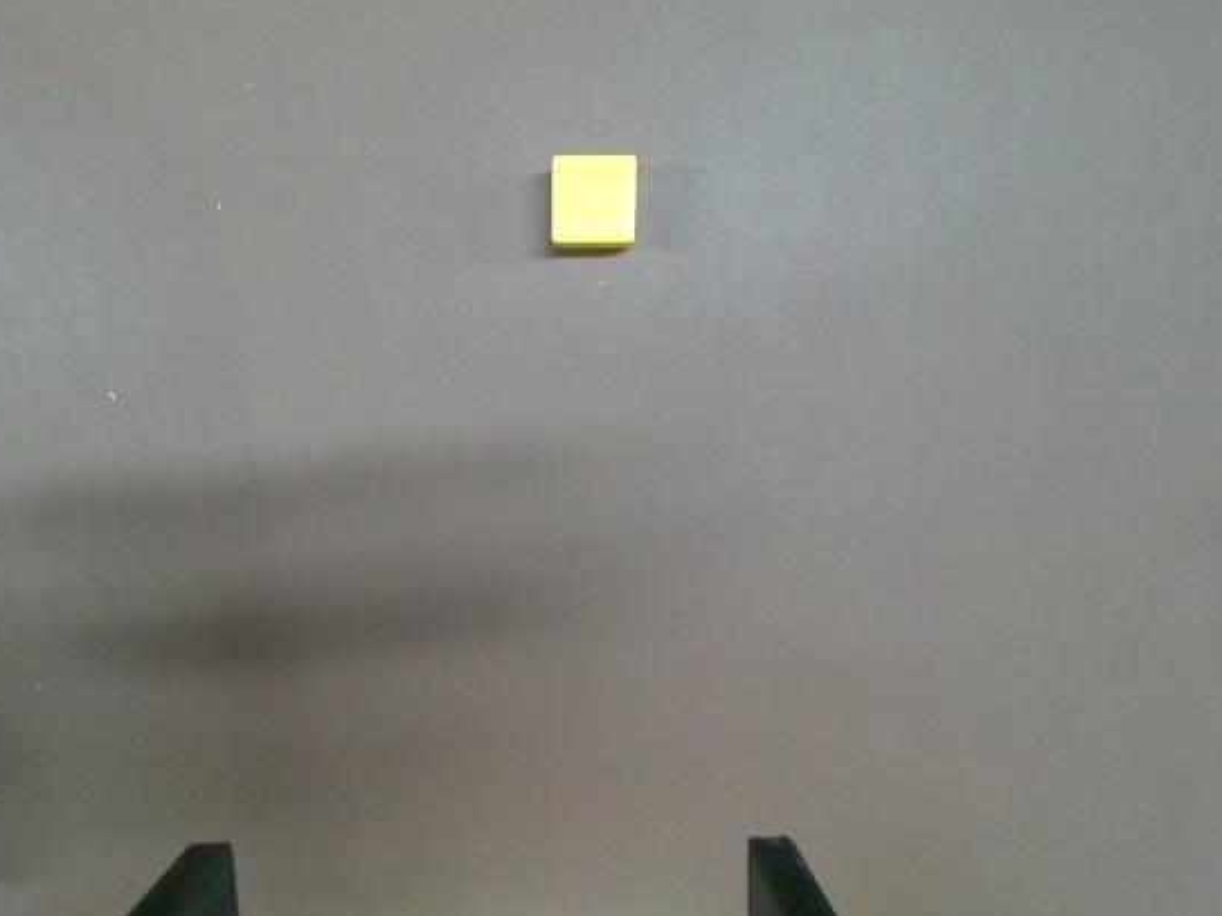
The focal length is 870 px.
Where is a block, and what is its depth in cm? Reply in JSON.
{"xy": [592, 185], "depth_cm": 51.9}
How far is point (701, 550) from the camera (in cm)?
61.3
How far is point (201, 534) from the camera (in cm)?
62.7
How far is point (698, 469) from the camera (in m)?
0.599
